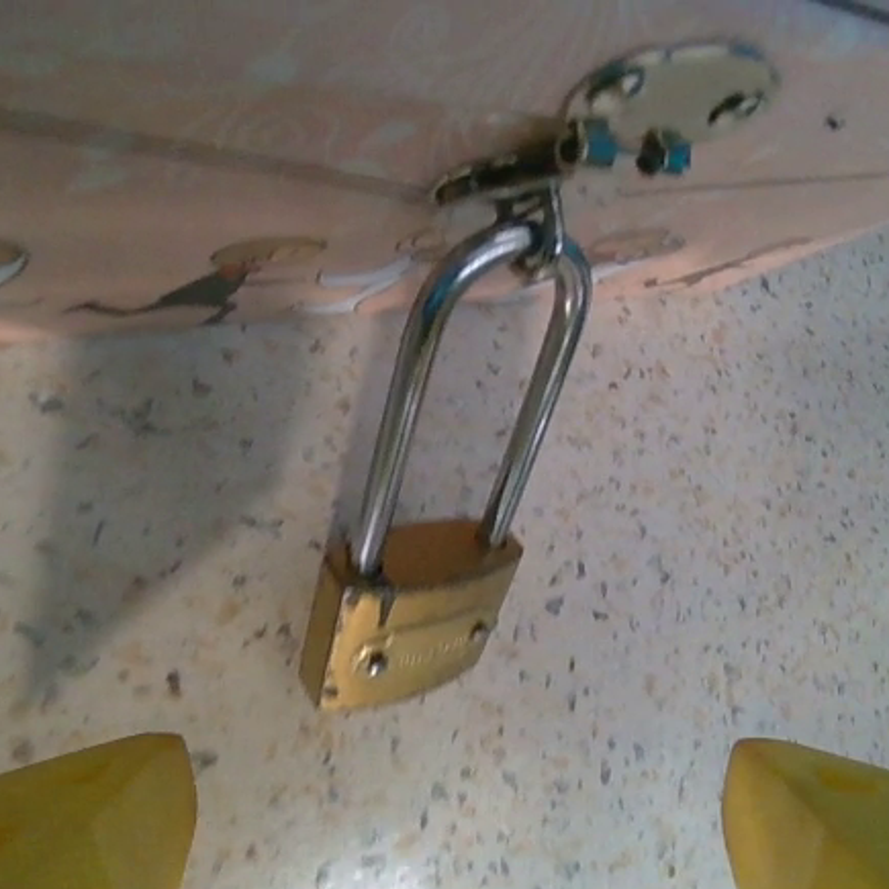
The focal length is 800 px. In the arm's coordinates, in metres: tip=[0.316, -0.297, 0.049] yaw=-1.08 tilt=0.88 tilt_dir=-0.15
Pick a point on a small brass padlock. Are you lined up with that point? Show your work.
Small brass padlock: pixel (405, 614)
Going straight down, the gripper lands at: (318, 747)
Error right in the image ≈ 0.001 m
Error up in the image ≈ 0.020 m
Image right, in the arm's axes = (cos(yaw), sin(yaw)) = (cos(-1.08), sin(-1.08)) = (0.471, -0.882)
Image up, in the arm's axes = (-sin(yaw), cos(yaw)) = (0.882, 0.471)
Move = error right * image right + error up * image up = 0.001 * (0.471, -0.882) + 0.020 * (0.882, 0.471) = (0.018, 0.009) m
Target = tip + move = (0.316, -0.297) + (0.018, 0.009) = (0.334, -0.288) m
Distance to move = sqrt(0.018^2 + 0.009^2) = 0.02012 m
Lined up (within 0.02 m)? 0.02012 >= 0.02, so no
